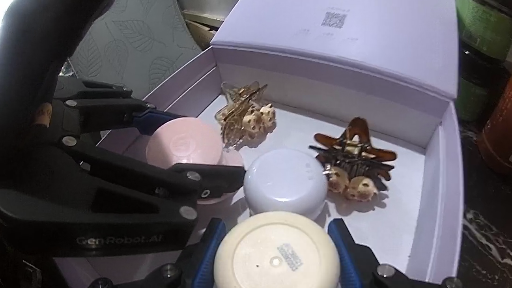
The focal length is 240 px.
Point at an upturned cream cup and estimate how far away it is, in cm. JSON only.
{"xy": [276, 268], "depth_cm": 8.3}
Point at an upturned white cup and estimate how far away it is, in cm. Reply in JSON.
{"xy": [284, 182], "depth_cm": 13.3}
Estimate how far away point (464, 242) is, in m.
0.13
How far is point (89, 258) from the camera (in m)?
0.14
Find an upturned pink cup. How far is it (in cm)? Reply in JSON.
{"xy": [184, 143], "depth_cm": 14.2}
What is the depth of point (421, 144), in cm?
18.3
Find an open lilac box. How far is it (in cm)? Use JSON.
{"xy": [442, 187], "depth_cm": 12.4}
